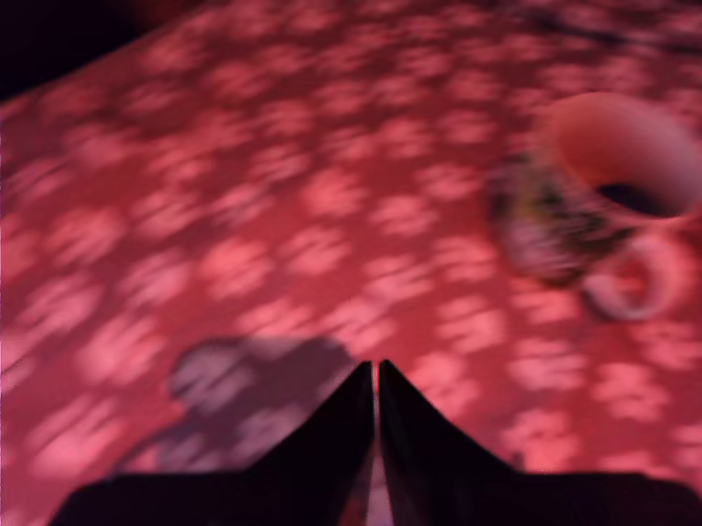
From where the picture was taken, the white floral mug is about 29 centimeters away.
